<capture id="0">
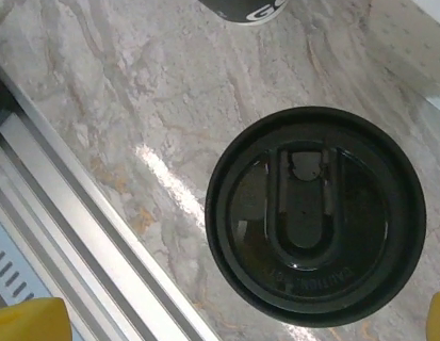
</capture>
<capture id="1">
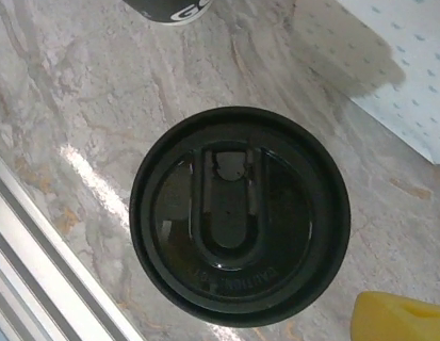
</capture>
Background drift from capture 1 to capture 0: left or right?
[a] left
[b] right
[b] right
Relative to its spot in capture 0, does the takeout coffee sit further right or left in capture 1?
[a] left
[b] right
[a] left
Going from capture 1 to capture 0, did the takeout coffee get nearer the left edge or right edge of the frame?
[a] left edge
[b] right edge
[b] right edge
